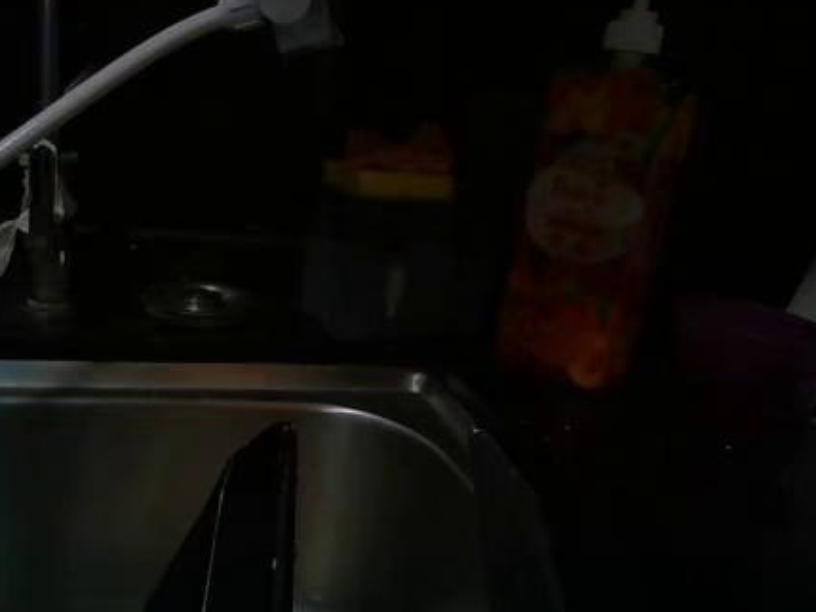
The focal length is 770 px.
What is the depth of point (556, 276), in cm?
50.0
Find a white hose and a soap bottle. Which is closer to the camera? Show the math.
White hose: at (234, 10), depth ≈ 38.2 cm
Soap bottle: at (619, 122), depth ≈ 46.1 cm
Depths: 38.2 < 46.1
Closer to the camera: white hose
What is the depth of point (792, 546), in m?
0.371
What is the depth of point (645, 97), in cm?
45.4
